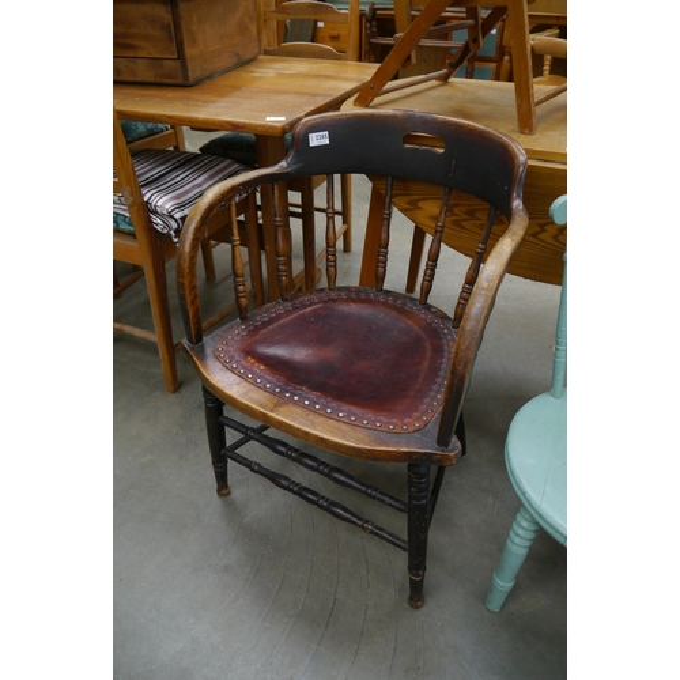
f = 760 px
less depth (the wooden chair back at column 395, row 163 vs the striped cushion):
The wooden chair back.
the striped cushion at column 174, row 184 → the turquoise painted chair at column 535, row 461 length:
1.15 m.
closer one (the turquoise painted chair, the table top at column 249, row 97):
The turquoise painted chair.
